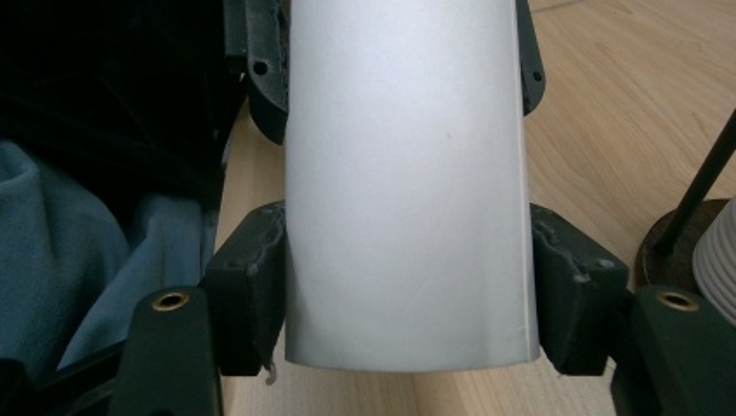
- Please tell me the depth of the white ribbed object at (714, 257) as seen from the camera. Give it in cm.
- 16.4 centimeters.
